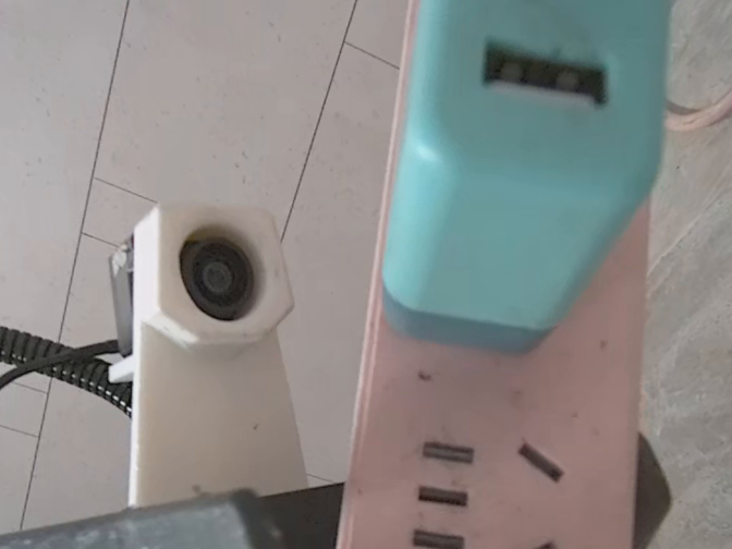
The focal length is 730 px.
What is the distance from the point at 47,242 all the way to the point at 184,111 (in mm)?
131

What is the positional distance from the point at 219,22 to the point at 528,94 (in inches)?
18.84

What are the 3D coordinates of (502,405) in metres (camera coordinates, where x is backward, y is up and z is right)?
(-0.108, -0.019, 0.021)

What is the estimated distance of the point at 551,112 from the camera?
7.4cm

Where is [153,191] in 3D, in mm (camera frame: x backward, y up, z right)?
(-545, 48, -148)

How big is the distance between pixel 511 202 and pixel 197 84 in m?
0.48

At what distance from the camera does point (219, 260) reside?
21.2 centimetres

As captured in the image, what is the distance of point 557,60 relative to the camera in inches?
3.01

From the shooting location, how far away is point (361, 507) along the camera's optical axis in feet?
0.34

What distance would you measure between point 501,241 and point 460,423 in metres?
0.03

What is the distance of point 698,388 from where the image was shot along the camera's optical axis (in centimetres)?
30.7

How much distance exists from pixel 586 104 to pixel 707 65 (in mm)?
359

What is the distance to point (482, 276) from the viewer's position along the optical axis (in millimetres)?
91

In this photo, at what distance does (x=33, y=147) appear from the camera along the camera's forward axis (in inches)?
20.89

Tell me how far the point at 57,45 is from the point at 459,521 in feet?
1.61

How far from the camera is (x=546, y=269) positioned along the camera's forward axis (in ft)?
0.29

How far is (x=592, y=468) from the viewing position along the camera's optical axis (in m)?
0.11

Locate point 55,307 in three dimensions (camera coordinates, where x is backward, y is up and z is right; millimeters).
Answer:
(-558, -28, -227)
